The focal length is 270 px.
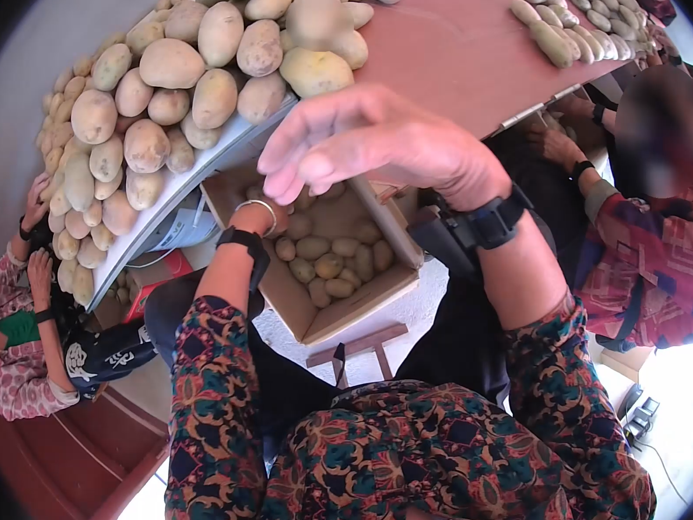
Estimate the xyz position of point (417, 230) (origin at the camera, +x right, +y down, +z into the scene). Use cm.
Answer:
(6.2, -2.6, 23.0)

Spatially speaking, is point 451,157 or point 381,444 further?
point 381,444

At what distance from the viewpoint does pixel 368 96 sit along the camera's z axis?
5.56 inches

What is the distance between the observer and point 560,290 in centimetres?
18.6

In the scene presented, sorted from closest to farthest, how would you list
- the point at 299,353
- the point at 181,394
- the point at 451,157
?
the point at 451,157, the point at 181,394, the point at 299,353

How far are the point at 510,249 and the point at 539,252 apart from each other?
0.097 ft

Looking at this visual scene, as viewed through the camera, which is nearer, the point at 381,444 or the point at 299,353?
the point at 381,444

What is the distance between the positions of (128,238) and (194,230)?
24.7 cm

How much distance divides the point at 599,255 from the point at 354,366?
2.264 ft

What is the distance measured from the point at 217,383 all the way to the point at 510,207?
0.284 meters

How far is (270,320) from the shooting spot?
0.759m

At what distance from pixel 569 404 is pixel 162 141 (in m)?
0.511

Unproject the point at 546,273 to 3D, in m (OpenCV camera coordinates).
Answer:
(0.169, 0.011, 0.182)

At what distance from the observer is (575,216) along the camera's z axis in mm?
417

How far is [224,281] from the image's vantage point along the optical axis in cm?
28.6

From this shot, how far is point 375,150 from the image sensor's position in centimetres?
12.9

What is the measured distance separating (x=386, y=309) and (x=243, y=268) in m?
0.504

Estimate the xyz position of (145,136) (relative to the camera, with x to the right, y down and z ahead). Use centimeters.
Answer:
(-24.9, -15.3, 23.7)

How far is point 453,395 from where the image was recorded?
0.246 m

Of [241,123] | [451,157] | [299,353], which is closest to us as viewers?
[451,157]

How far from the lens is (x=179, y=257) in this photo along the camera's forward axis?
70.6 cm

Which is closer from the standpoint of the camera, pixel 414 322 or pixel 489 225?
pixel 489 225

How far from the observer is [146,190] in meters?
0.287
